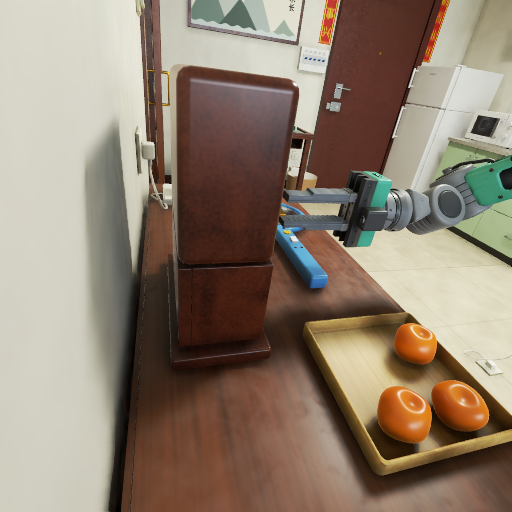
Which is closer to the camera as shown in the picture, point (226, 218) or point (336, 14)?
point (226, 218)

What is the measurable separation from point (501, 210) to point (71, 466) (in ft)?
11.029

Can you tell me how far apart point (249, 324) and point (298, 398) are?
10.6 cm

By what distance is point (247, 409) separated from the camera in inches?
13.94

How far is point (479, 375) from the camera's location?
60.60 inches

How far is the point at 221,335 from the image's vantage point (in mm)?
402

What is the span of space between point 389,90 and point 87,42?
3.963 meters

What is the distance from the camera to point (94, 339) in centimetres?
24.4

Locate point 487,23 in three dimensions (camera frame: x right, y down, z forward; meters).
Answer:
(2.439, -2.449, 3.261)

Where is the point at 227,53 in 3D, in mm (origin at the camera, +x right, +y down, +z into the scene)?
(-270, -1919, 2933)

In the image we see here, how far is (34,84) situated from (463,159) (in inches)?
142.83

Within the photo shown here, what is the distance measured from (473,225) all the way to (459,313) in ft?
4.446

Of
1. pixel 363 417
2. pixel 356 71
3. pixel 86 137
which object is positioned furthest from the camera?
pixel 356 71

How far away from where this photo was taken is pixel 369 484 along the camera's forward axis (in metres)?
0.302

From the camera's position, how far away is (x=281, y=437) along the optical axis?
1.086ft

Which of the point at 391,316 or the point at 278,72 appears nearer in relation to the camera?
the point at 391,316

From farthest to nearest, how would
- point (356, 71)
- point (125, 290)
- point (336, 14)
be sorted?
1. point (356, 71)
2. point (336, 14)
3. point (125, 290)

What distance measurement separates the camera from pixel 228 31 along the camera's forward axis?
9.274 feet

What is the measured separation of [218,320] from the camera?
0.387 m

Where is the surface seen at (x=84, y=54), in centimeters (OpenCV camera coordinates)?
(-13.3, -15.7, 24.1)

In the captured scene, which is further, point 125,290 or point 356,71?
point 356,71

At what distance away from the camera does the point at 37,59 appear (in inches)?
5.83

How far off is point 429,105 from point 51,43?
3.881m
